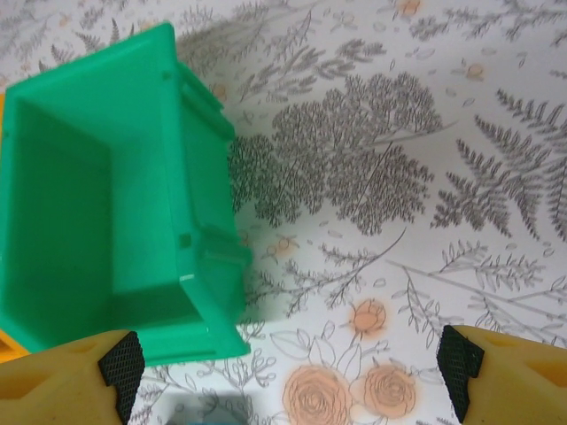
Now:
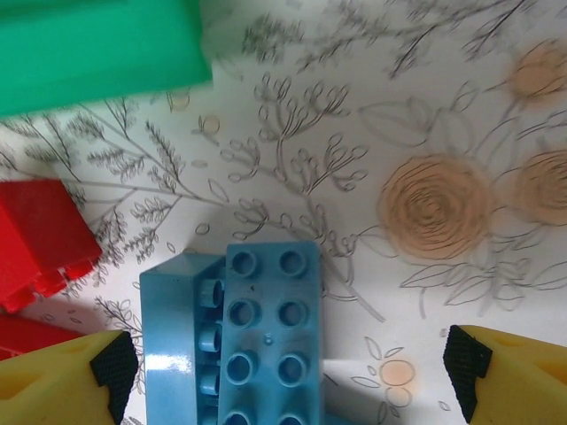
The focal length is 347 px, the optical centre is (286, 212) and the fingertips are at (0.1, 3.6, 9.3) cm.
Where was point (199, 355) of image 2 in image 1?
out of view
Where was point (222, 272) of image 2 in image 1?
out of view
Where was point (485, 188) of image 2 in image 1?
[345, 389]
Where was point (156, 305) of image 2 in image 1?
out of view
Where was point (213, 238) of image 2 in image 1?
[185, 415]
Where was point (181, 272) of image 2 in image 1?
out of view
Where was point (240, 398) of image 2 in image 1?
out of view
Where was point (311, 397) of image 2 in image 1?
out of view
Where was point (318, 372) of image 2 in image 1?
out of view
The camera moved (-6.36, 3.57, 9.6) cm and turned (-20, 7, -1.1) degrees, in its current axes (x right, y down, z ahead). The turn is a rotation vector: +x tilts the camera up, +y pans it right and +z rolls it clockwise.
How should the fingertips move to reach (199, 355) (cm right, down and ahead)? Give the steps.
Same point in image 1: out of view, so can't triangulate
Estimated depth ≈ 11.6 cm
Right of the camera = (x - centre x) × depth / focal length = (199 - 286) × 11.6 / 347 = -2.9 cm
Down from the camera = (y - centre y) × depth / focal length = (355 - 212) × 11.6 / 347 = 4.8 cm
From the fingertips = (right, down, depth) - fingertips = (-2.9, 4.8, 11.6) - (0.1, 3.6, 9.3) = (-3.0, 1.2, 2.3) cm
If I closed now, would that point be between the fingertips? no
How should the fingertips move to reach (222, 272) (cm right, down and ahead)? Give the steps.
Same point in image 1: out of view, so can't triangulate
Estimated depth ≈ 13.0 cm
Right of the camera = (x - centre x) × depth / focal length = (222 - 286) × 13.0 / 347 = -2.4 cm
Down from the camera = (y - centre y) × depth / focal length = (272 - 212) × 13.0 / 347 = 2.2 cm
From the fingertips = (right, down, depth) - fingertips = (-2.4, 2.2, 13.0) - (0.1, 3.6, 9.3) = (-2.5, -1.4, 3.7) cm
If I closed now, would that point be between the fingertips? no
